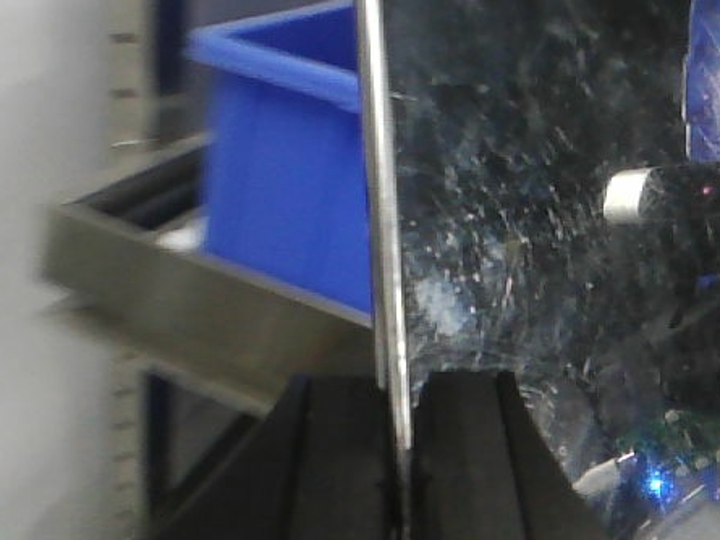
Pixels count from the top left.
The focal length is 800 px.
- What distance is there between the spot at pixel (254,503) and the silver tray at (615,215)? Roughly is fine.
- around 5 inches
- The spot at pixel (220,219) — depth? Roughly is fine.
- around 23 inches
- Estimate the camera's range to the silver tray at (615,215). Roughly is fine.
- around 7 inches
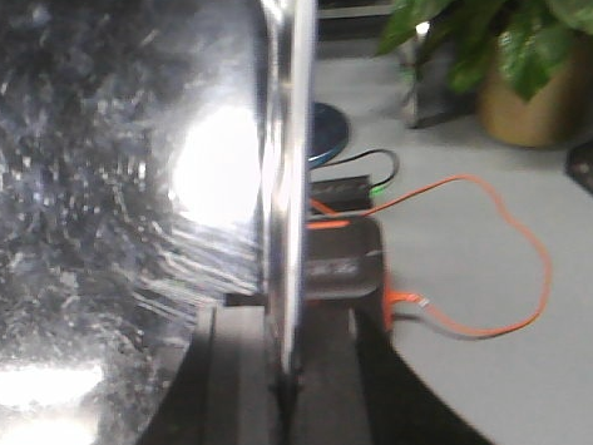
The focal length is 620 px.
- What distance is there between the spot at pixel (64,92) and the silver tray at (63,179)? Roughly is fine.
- around 1 inch
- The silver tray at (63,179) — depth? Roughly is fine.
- around 7 inches
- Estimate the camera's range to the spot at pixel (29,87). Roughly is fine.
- around 7 inches
